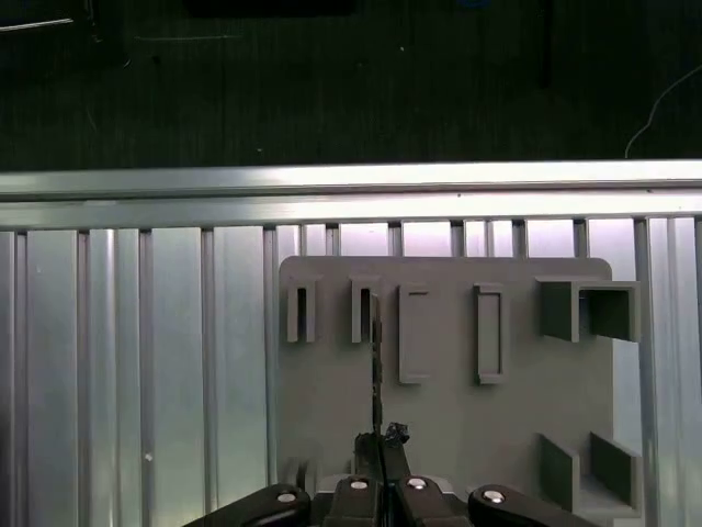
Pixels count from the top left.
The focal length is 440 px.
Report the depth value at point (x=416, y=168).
27.6 centimetres.
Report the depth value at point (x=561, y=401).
26.8 centimetres.
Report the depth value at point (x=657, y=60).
111.3 centimetres.
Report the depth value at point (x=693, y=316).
27.7 centimetres.
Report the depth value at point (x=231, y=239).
27.4 centimetres.
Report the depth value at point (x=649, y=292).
27.7 centimetres.
